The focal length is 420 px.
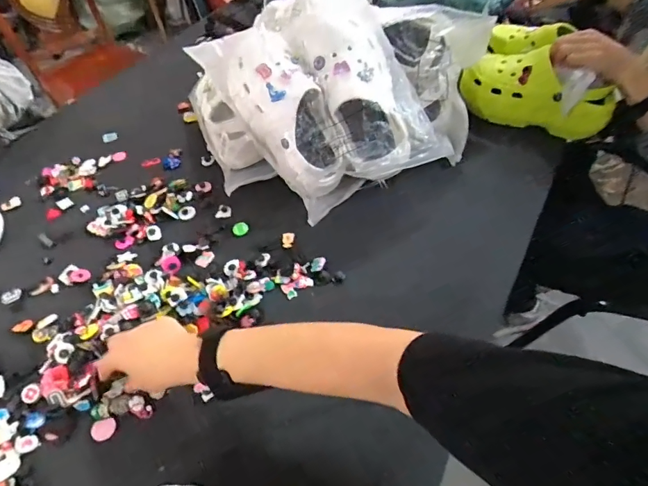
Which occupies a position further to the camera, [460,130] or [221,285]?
[460,130]

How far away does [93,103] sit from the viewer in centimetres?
85.6

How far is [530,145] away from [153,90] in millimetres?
746

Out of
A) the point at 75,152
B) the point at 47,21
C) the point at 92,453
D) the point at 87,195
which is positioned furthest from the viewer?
the point at 47,21

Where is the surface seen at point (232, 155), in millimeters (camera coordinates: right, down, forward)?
(-147, -140, 675)

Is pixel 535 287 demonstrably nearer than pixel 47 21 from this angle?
Yes

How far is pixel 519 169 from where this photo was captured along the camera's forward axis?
0.796 meters

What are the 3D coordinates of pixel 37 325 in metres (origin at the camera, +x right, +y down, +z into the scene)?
(-0.393, 0.114, 0.578)

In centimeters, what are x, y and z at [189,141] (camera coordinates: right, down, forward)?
(-27.5, -20.8, 86.1)

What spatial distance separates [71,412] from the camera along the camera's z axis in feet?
1.647

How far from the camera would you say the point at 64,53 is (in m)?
1.758

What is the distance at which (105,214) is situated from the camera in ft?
2.314

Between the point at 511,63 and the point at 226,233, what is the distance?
1.904ft

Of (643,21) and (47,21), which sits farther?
(47,21)

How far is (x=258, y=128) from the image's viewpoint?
0.662 m

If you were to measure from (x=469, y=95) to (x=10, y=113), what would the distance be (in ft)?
2.931

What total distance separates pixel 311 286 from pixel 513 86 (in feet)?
1.688

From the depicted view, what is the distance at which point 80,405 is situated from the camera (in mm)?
503

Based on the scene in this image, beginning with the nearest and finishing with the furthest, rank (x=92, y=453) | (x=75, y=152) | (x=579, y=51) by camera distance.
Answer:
1. (x=92, y=453)
2. (x=579, y=51)
3. (x=75, y=152)

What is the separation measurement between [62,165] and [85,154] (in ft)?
0.204

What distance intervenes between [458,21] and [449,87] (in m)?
0.115

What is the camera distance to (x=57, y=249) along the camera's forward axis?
26.55 inches

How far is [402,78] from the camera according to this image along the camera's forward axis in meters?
0.642
